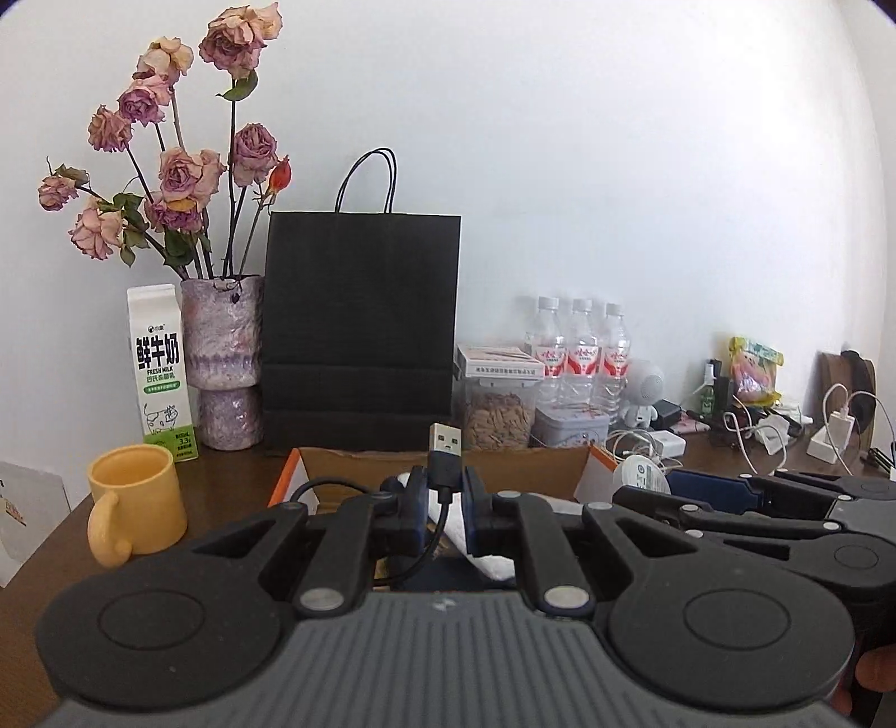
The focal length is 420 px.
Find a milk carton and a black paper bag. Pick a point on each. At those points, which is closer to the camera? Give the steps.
Milk carton: at (160, 376), depth ≈ 44.2 cm
Black paper bag: at (362, 331), depth ≈ 52.9 cm
Compare the depths: 44.2 < 52.9
Closer: milk carton
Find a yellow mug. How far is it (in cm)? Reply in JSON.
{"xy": [135, 504], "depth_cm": 28.0}
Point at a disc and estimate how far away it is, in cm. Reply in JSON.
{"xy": [642, 476], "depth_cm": 19.9}
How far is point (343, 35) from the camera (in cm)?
51.0
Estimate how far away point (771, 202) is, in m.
0.703
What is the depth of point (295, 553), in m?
0.080
